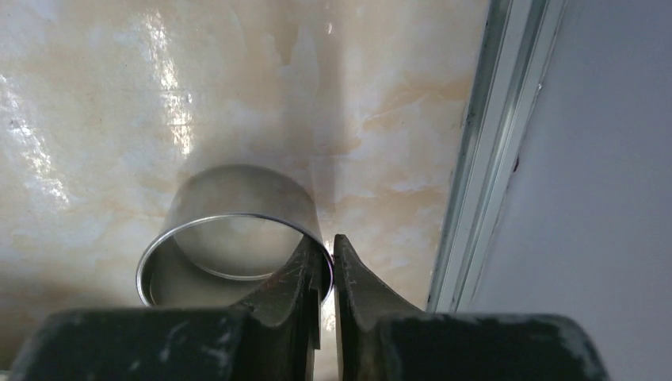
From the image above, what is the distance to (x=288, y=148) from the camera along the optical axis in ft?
0.459

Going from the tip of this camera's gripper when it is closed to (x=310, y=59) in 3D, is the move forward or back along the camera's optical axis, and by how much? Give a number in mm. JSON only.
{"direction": "back", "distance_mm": 26}

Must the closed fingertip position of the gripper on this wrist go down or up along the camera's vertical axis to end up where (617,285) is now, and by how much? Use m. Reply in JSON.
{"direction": "down", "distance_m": 0.021}

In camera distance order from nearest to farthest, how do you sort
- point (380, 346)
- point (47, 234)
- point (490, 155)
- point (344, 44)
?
point (380, 346)
point (344, 44)
point (47, 234)
point (490, 155)

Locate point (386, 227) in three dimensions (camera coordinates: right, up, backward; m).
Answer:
(0.025, -0.017, -0.171)

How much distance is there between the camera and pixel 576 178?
0.164m

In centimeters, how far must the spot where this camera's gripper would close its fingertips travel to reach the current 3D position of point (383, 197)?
3.4

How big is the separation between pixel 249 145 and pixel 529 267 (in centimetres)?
17.4

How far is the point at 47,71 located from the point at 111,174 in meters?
0.040

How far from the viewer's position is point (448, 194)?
6.54 inches

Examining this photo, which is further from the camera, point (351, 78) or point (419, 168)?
point (419, 168)

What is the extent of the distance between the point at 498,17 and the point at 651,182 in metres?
0.087

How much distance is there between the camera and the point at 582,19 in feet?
0.488

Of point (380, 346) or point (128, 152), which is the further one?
point (128, 152)

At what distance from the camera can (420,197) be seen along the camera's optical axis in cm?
16.4

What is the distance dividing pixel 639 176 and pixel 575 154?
0.098ft

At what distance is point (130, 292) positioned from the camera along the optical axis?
168mm

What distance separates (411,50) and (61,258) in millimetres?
174

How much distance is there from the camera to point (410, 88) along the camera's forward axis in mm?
134

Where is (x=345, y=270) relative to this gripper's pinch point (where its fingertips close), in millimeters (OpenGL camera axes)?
(7, -2, 49)

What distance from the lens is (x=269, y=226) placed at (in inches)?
6.17

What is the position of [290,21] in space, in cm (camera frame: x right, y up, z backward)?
(-1.5, 5.8, -11.5)

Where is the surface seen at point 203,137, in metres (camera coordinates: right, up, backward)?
(-0.051, 0.021, -0.132)

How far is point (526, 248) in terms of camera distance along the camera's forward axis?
20.2 centimetres

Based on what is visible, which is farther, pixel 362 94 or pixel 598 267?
pixel 598 267

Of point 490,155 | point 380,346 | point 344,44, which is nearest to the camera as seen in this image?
point 380,346

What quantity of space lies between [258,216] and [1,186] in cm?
10.2
